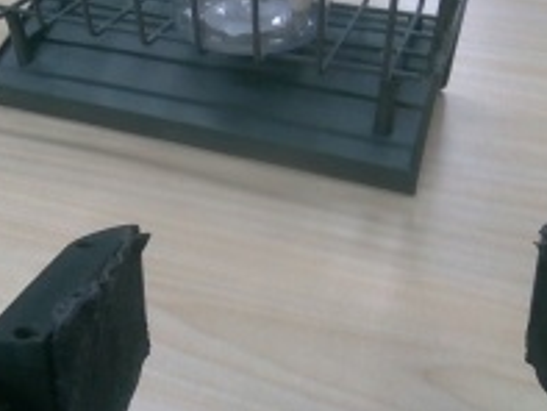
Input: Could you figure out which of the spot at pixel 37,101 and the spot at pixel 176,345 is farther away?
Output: the spot at pixel 37,101
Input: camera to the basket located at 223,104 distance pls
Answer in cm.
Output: The basket located at 223,104 sits about 28.6 centimeters away.
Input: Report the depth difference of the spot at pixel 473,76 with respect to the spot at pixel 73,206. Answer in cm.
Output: Roughly 7.9 centimeters farther from the camera.
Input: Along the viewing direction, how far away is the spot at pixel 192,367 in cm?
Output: Its depth is about 20.1 centimeters.
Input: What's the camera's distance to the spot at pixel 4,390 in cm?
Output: Depth: 6.7 centimeters.
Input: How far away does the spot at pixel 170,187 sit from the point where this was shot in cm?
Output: Depth: 27.1 centimeters.
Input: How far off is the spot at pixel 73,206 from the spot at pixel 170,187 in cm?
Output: It comes to 4.2 centimeters.
